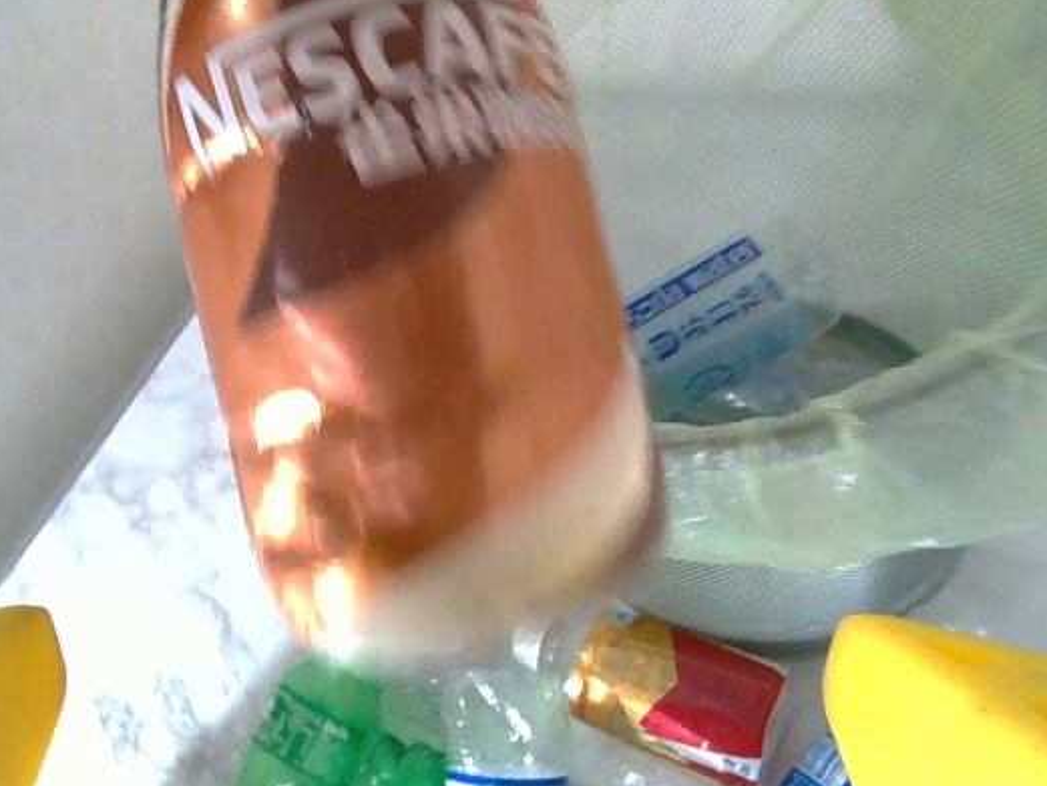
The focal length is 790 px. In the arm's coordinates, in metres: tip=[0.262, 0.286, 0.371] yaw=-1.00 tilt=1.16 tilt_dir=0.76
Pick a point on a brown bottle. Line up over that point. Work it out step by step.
Brown bottle: at (402, 244)
Where the gripper would land: (444, 653)
Gap right in the image: about 0.010 m (measured parallel to the ground, though from here the point appears left of the landing spot)
Gap up in the image: about 0.030 m
Image right, in the arm's axes = (cos(yaw), sin(yaw)) = (cos(-1.00), sin(-1.00)) = (0.540, -0.841)
Image up, in the arm's axes = (-sin(yaw), cos(yaw)) = (0.841, 0.540)
Move = gap right * image right + gap up * image up = 0.010 * (0.540, -0.841) + 0.030 * (0.841, 0.540) = (0.031, 0.008) m
New position = tip + move = (0.262, 0.286) + (0.031, 0.008) = (0.293, 0.294) m
Length of the move = sqrt(0.031^2 + 0.008^2) = 0.032 m
Lined up before moving (within 0.02 m)? 0.032 >= 0.02, so no
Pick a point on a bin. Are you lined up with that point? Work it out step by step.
Bin: at (744, 3)
Where the gripper would land: (444, 653)
Gap right in the image: about 0.089 m
Gap up in the image: about 0.297 m
Image right, in the arm's axes = (cos(yaw), sin(yaw)) = (cos(-1.00), sin(-1.00)) = (0.540, -0.841)
Image up, in the arm's axes = (-sin(yaw), cos(yaw)) = (0.841, 0.540)
Move = gap right * image right + gap up * image up = 0.089 * (0.540, -0.841) + 0.297 * (0.841, 0.540) = (0.298, 0.086) m
New position = tip + move = (0.262, 0.286) + (0.298, 0.086) = (0.560, 0.372) m
Length of the move = sqrt(0.298^2 + 0.086^2) = 0.310 m
Lined up (within 0.02 m)? 0.310 >= 0.02, so no
